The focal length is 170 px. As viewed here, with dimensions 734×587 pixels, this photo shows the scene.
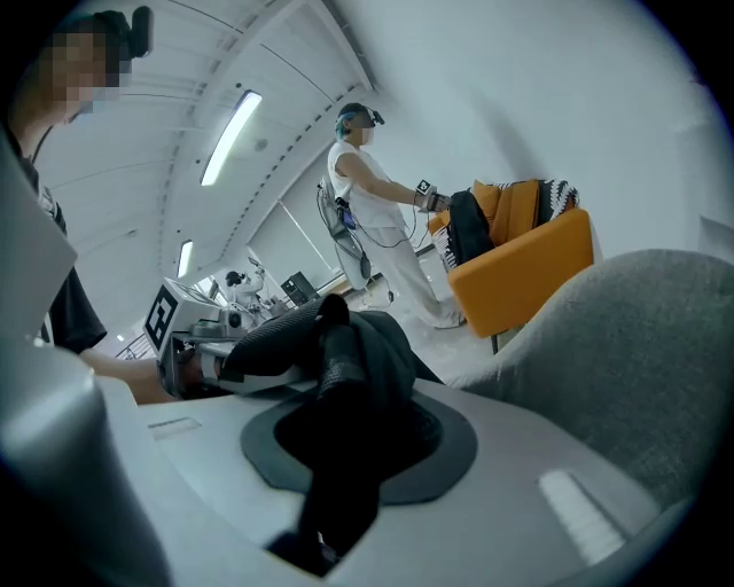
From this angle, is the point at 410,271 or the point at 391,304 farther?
the point at 391,304

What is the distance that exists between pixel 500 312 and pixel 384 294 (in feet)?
5.980

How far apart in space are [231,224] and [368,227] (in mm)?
3989

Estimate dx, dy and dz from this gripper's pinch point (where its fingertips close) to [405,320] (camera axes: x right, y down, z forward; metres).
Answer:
(0.391, 0.239, 1.484)

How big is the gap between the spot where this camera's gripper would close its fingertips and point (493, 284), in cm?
74.5

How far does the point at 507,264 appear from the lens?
1.863 ft

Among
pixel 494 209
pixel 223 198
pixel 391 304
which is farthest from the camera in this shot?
pixel 223 198

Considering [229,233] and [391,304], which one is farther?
[229,233]

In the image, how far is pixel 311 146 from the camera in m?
2.489

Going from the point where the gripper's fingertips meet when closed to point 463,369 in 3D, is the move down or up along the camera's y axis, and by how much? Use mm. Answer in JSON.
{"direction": "down", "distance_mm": 384}

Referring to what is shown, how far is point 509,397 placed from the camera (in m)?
0.165

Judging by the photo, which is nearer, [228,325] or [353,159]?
[228,325]

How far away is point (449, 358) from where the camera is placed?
3.100ft

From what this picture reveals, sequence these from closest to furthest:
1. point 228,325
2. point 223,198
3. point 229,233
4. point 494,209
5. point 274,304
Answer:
1. point 228,325
2. point 494,209
3. point 223,198
4. point 229,233
5. point 274,304

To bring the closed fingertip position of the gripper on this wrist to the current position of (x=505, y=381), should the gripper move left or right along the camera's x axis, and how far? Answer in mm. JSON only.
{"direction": "right", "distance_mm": 185}

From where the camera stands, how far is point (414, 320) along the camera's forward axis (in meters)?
1.500

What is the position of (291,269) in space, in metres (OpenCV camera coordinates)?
(-1.822, -0.487, 4.173)

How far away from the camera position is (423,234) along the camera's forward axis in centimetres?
283.6

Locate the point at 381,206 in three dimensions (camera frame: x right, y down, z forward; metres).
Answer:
(0.097, -0.474, 0.942)

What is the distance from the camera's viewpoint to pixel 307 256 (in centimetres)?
387.3

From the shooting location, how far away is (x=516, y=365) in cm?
15.9

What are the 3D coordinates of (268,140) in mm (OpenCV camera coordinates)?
(-1446, -2260, 1955)

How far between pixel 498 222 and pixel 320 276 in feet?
12.259

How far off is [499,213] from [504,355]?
1.041 meters

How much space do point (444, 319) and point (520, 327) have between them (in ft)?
1.559

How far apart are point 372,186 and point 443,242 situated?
102.4cm

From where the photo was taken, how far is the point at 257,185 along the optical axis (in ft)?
9.263
